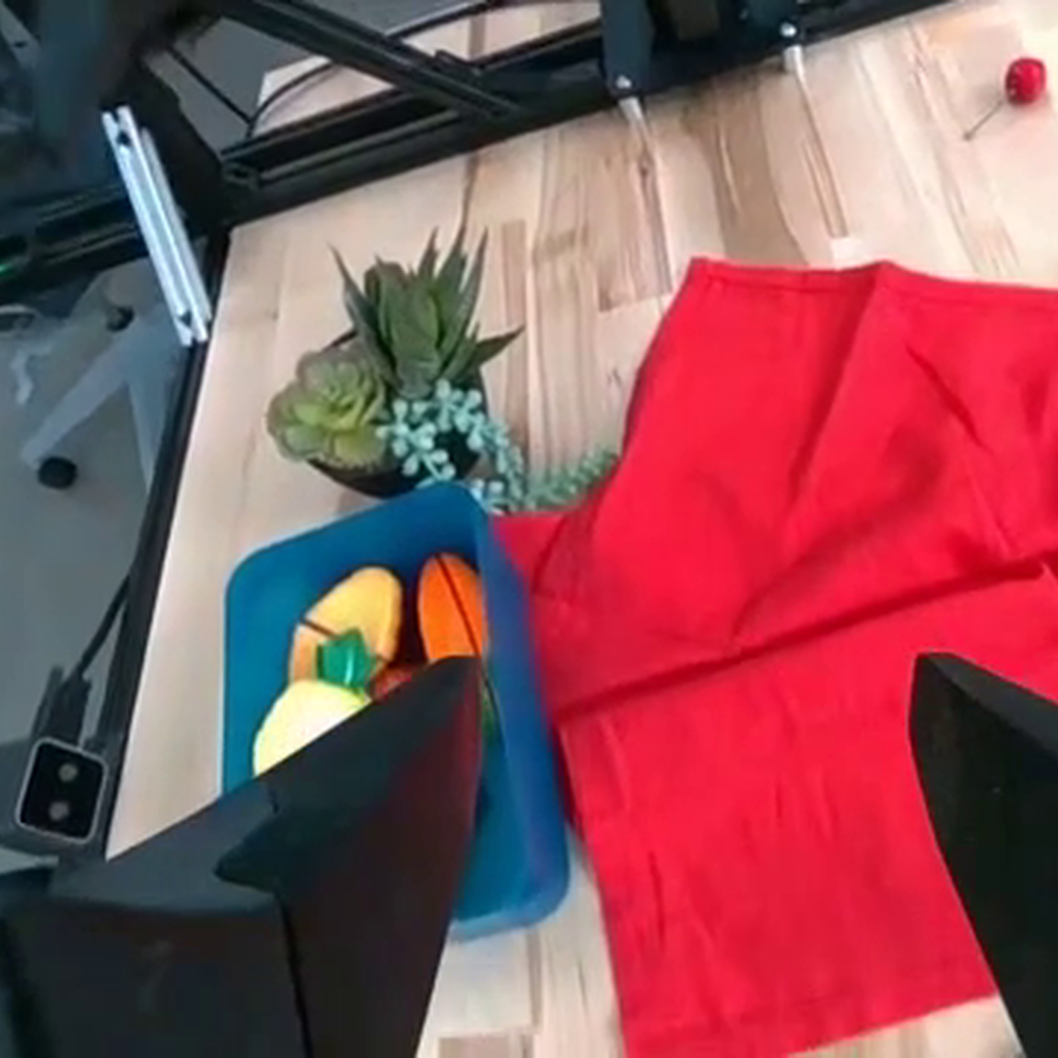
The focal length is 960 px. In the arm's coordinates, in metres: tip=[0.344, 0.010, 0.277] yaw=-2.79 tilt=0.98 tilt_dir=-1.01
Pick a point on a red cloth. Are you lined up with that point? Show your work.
Red cloth: at (1021, 480)
Going straight down, the gripper lands at: (890, 1009)
Error right in the picture: about 0.086 m
Error up in the picture: about 0.200 m
Picture right, in the arm's axes = (cos(yaw), sin(yaw)) = (cos(-2.79), sin(-2.79)) = (-0.939, -0.344)
Picture up, in the arm's axes = (-sin(yaw), cos(yaw)) = (0.344, -0.939)
Move = error right * picture right + error up * picture up = 0.086 * (-0.939, -0.344) + 0.200 * (0.344, -0.939) = (-0.012, -0.217) m
Target = tip + move = (0.344, 0.010) + (-0.012, -0.217) = (0.332, -0.207) m
Distance to move = sqrt((-0.012)^2 + (-0.217)^2) = 0.217 m
Lined up (within 0.02 m)? 0.217 >= 0.02, so no
